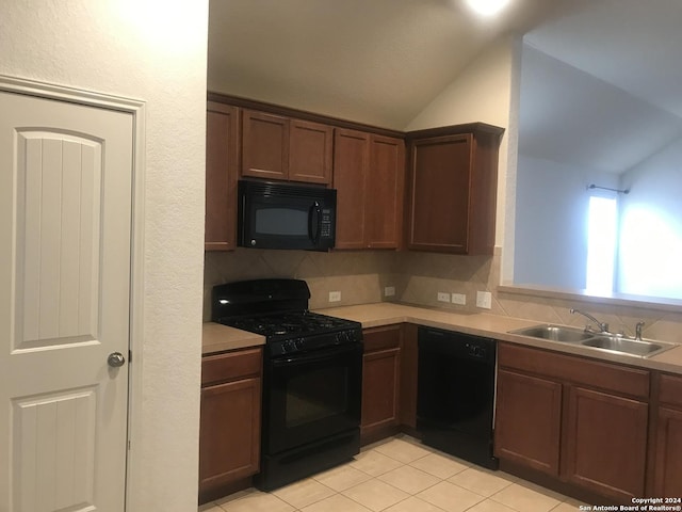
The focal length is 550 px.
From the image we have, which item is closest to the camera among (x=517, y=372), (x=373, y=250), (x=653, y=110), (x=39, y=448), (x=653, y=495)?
(x=39, y=448)

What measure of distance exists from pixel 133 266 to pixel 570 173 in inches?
225

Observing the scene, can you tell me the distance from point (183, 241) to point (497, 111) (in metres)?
2.69

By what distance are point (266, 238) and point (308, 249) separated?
1.21ft

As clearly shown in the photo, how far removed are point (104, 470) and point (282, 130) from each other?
2213 mm

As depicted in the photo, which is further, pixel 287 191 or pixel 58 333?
pixel 287 191

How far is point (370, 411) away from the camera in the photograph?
12.6 ft

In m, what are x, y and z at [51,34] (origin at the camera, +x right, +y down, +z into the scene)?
(-1.12, -0.85, 2.13)

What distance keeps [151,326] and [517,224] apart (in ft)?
14.8

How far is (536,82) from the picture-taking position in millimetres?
4746

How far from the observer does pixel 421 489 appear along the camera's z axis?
10.7 ft

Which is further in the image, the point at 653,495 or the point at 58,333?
the point at 653,495

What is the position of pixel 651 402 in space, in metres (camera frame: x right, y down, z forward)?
(1.59, 0.75, 2.82)

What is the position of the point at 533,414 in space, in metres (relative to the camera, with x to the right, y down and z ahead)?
(1.15, 0.95, 3.31)

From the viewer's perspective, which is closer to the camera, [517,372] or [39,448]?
[39,448]

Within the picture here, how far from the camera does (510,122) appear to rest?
4098mm

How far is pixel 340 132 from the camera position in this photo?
12.9 feet

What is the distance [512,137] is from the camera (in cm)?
412

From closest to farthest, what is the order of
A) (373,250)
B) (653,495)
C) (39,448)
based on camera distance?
(39,448), (653,495), (373,250)

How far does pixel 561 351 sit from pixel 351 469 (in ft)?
4.89

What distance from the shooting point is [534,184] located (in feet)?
20.1

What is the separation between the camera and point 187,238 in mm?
2523

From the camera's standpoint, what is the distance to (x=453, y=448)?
3.74m
